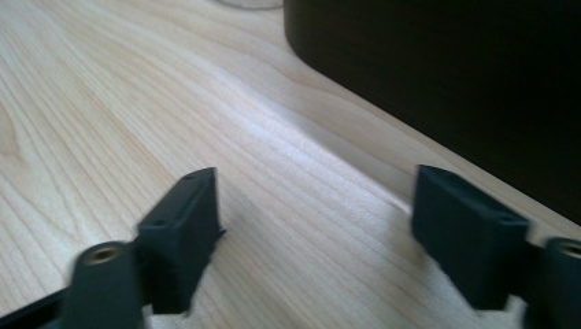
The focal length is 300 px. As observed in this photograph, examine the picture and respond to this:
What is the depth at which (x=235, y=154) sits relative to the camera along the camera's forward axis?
121 mm

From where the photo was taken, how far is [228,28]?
0.533 feet

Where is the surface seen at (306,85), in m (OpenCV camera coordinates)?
(0.008, -0.037, 0.139)

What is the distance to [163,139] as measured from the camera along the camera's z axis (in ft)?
0.412

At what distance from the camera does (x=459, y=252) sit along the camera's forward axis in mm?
69

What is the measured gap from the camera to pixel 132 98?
5.42 inches

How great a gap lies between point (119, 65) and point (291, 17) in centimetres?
8.9

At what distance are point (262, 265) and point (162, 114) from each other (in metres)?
0.081

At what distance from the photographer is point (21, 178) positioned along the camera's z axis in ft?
0.384

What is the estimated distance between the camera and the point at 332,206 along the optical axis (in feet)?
0.356

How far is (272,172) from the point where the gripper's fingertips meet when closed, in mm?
17

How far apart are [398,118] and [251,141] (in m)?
0.063

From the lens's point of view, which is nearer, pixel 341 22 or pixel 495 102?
pixel 495 102

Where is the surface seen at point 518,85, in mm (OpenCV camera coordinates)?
(67, -23, 86)

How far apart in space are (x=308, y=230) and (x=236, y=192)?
3.1cm

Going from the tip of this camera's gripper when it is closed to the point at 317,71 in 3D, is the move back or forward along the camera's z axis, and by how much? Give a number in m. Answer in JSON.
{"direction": "forward", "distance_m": 0.031}

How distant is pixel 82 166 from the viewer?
0.119m

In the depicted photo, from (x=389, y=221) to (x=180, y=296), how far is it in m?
0.073

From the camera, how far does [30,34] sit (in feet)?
0.535

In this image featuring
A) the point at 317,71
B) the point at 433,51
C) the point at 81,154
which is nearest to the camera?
the point at 433,51

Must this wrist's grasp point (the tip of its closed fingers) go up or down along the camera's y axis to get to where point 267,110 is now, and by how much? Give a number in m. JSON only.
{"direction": "up", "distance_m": 0.030}

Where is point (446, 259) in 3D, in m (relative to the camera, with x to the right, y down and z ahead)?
(0.039, 0.024, 0.074)

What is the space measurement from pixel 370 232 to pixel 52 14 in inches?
8.32

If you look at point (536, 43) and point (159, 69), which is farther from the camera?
point (159, 69)

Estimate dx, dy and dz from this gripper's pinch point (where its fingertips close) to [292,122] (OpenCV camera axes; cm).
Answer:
(-0.8, -2.4, 1.6)

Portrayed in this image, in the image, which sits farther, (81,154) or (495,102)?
(81,154)

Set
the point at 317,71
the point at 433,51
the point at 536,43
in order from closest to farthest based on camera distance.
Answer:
1. the point at 536,43
2. the point at 433,51
3. the point at 317,71
